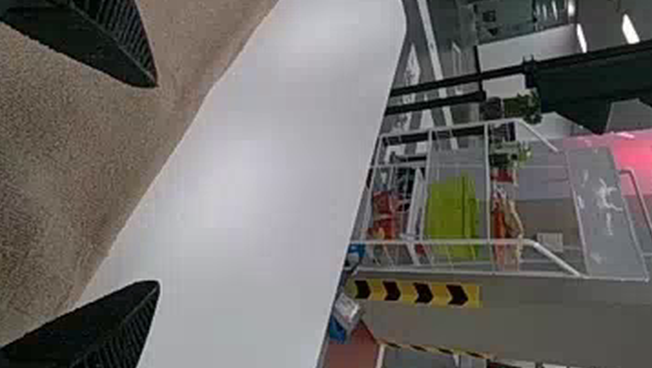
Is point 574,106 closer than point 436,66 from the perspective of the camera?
Yes

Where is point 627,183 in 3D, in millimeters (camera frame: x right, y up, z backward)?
(1627, 5, -2170)

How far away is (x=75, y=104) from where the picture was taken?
0.242m

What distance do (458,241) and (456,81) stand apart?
110.2 centimetres

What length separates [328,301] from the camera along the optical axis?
0.554m

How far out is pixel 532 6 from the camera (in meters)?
10.307

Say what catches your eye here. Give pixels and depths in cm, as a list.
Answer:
- towel [57, 164]: 23.0 cm

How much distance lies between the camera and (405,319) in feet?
8.454

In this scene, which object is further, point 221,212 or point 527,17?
point 527,17

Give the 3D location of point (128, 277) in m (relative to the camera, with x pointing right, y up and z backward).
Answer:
(-0.143, -0.068, -0.280)

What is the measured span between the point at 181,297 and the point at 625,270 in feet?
5.938

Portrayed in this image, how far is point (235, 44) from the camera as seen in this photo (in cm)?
37.9

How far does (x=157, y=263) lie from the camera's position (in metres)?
0.304

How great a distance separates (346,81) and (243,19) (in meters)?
0.305

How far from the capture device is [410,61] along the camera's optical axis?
4.642 meters

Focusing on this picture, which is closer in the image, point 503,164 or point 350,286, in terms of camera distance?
point 503,164

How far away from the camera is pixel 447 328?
250.0cm

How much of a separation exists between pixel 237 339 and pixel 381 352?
2961mm
